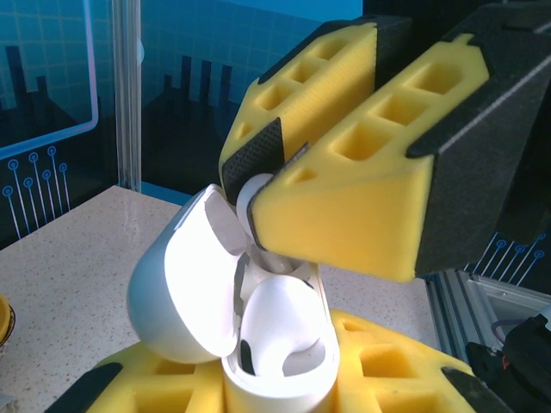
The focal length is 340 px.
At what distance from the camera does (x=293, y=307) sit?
6.0 cm

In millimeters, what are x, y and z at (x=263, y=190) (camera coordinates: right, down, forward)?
(-3, -3, 75)

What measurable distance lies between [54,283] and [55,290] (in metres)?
0.01

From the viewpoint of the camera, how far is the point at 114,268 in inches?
21.26

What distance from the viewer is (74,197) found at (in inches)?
26.30

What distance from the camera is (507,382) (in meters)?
0.42

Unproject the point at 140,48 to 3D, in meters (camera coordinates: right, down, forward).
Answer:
(-0.271, -0.317, 0.670)

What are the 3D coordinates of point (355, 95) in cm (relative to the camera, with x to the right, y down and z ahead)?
(2.4, -3.4, 10.1)

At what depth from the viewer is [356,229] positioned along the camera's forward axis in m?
0.07

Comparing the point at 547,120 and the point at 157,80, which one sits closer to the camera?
the point at 547,120

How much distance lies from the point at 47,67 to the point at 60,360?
44.4 centimetres

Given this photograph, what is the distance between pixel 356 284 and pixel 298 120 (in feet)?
1.86

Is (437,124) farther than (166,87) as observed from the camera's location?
No

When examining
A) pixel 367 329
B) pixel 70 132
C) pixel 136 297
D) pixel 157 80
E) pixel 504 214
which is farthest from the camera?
pixel 157 80

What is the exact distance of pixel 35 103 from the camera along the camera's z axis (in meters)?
0.53

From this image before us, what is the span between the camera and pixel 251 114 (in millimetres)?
97

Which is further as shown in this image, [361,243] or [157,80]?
[157,80]

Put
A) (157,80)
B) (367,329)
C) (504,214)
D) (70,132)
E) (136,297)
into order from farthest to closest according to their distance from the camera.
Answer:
(157,80), (70,132), (504,214), (367,329), (136,297)

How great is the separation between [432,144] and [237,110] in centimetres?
66.2

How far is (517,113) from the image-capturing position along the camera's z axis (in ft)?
0.21

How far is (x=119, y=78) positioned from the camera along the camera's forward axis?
2.237 ft

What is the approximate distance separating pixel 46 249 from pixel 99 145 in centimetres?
24.6

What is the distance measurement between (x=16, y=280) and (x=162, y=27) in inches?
20.08
